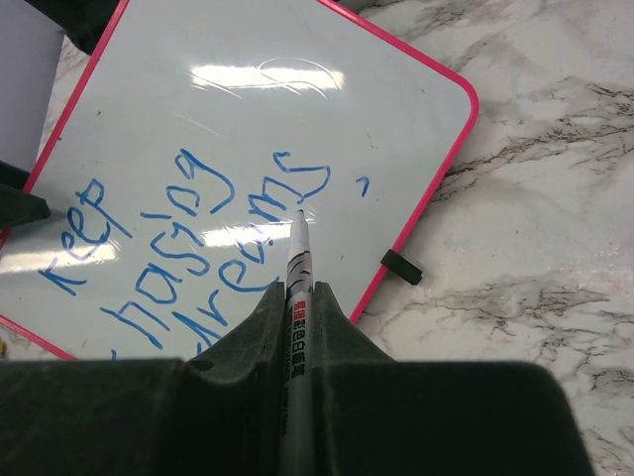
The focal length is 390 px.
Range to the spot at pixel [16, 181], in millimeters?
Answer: 308 mm
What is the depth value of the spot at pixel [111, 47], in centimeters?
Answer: 29.9 cm
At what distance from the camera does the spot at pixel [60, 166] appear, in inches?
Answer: 12.1 in
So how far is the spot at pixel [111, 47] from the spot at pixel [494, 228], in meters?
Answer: 0.327 m
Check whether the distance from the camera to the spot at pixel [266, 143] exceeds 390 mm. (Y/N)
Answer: N
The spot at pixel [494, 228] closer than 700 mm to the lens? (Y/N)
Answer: Y
